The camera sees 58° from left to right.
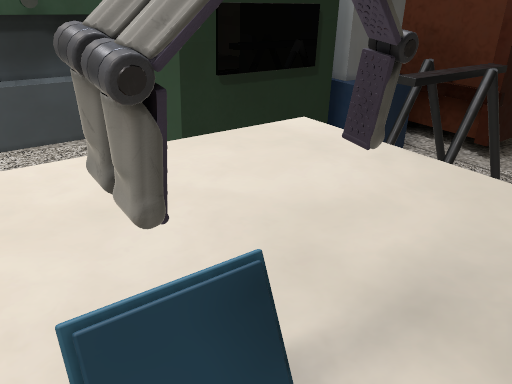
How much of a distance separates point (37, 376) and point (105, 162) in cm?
33.5

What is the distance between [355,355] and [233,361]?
19.6cm

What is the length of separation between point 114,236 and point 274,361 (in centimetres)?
39.4

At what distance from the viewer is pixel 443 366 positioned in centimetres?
44.1

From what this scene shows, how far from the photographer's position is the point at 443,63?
3.600 metres

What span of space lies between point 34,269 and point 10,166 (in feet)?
9.176

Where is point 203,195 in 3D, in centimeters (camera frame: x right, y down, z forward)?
(-8.9, 0.6, 78.0)

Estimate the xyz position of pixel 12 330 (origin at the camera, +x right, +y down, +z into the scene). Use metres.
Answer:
(-0.246, 0.140, 0.466)

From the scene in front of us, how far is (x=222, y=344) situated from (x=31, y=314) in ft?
0.963

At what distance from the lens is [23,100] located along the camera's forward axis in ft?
10.556

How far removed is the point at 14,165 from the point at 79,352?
3.170 m

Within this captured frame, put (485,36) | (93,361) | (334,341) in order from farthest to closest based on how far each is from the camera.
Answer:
(485,36), (334,341), (93,361)

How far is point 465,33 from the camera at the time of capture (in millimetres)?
3413

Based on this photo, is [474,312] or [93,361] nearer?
[93,361]

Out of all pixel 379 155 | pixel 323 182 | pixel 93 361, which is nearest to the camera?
pixel 93 361

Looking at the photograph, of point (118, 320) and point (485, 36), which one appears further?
point (485, 36)

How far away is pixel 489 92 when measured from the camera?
2374 mm

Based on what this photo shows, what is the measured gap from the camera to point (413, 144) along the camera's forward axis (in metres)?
3.745

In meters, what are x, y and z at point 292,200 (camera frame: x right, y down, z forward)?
(0.061, 0.014, 0.774)

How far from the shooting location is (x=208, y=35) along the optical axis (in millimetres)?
2307

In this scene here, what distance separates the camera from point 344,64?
3.168 meters

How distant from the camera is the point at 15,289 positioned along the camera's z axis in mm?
527
